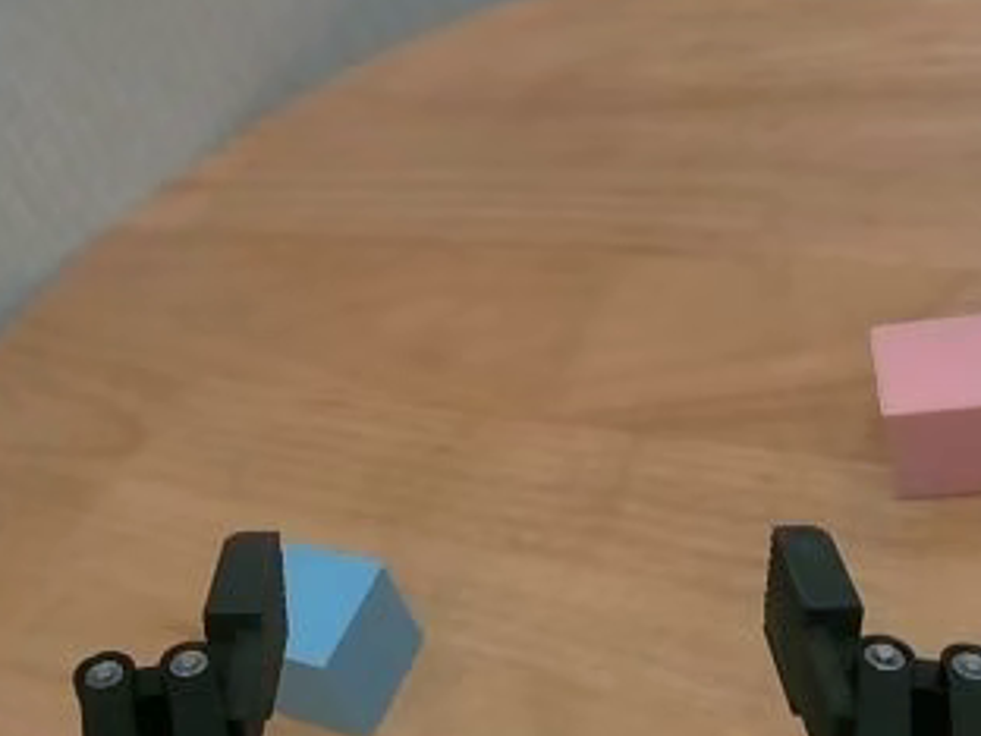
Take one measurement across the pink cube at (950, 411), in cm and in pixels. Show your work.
Actual span ~ 4.1 cm
Endpoints: (939, 319), (960, 494)
Apparent span = sqrt((960 - 939)**2 + (494 - 319)**2) = 176 px
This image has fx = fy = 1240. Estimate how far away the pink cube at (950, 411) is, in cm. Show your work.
Depth = focal length * actual span / apparent span = 1240 * 4.1 / 176 = 28.9 cm
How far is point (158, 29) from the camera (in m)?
0.533
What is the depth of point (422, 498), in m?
0.347
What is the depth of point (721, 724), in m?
0.266
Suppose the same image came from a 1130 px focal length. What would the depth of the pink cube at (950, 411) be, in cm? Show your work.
Depth = focal length * actual span / apparent span = 1130 * 4.1 / 176 = 26.3 cm
